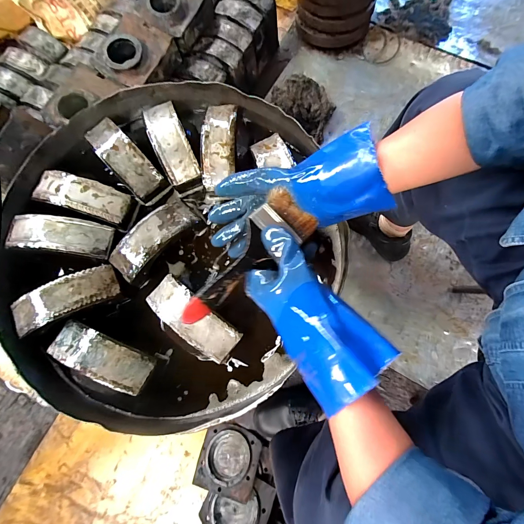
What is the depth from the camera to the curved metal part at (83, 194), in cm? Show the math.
Edges: (38, 183), (129, 211)
True size across the line of sight: about 17.1 cm
Size in the image = sqrt((129 - 38)^2 + (211 - 183)^2) = 95 px
Focal length: about 280 px
Distance from the camera = focal length * true size / size in the image = 280 * 17.1 / 95 = 50.4 cm
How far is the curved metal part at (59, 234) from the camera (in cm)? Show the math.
Edges: (9, 229), (112, 242)
True size across the line of sight: about 17.3 cm
Size in the image = sqrt((112 - 9)^2 + (242 - 229)^2) = 104 px
Distance from the camera = focal length * true size / size in the image = 280 * 17.3 / 104 = 46.6 cm
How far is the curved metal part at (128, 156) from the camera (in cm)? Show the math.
Edges: (94, 127), (160, 197)
True size across the line of sight: about 17.4 cm
Size in the image = sqrt((160 - 94)^2 + (197 - 127)^2) = 96 px
Distance from the camera = focal length * true size / size in the image = 280 * 17.4 / 96 = 50.8 cm
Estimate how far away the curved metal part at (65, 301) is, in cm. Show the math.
Edges: (13, 320), (116, 276)
True size across the line of sight: about 17.8 cm
Size in the image = sqrt((116 - 13)^2 + (320 - 276)^2) = 112 px
Distance from the camera = focal length * true size / size in the image = 280 * 17.8 / 112 = 44.5 cm
